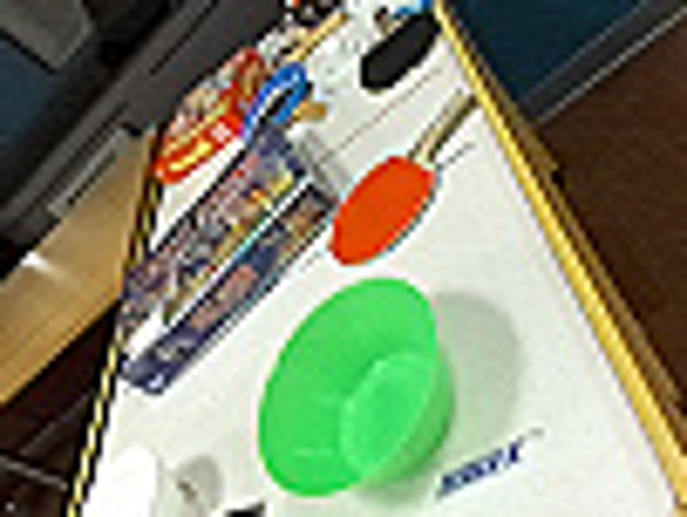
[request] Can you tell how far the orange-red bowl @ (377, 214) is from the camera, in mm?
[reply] 736 mm
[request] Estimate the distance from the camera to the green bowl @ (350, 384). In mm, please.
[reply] 598 mm
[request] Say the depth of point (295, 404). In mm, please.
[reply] 576 mm
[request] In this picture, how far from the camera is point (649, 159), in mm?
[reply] 1518 mm
